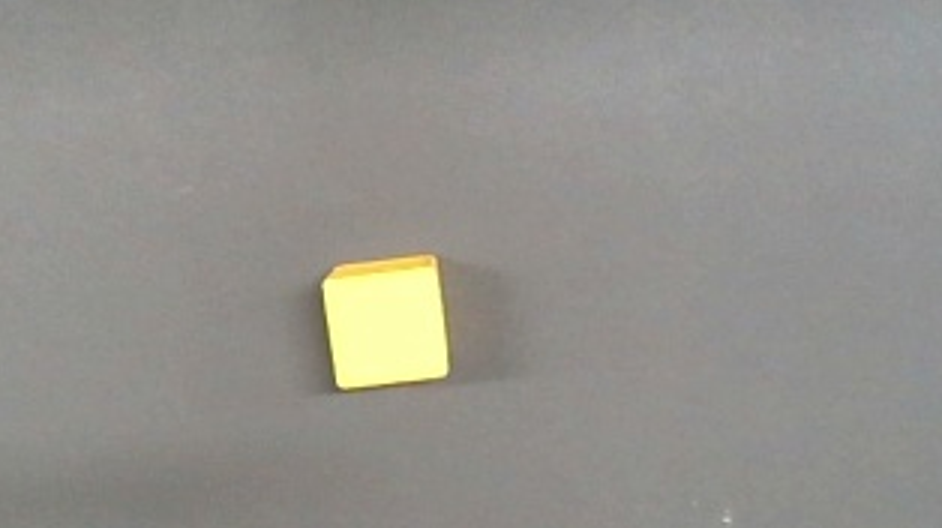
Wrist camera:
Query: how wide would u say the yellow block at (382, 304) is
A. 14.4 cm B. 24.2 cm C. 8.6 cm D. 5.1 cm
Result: D.
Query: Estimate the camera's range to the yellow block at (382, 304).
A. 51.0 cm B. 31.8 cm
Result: A.
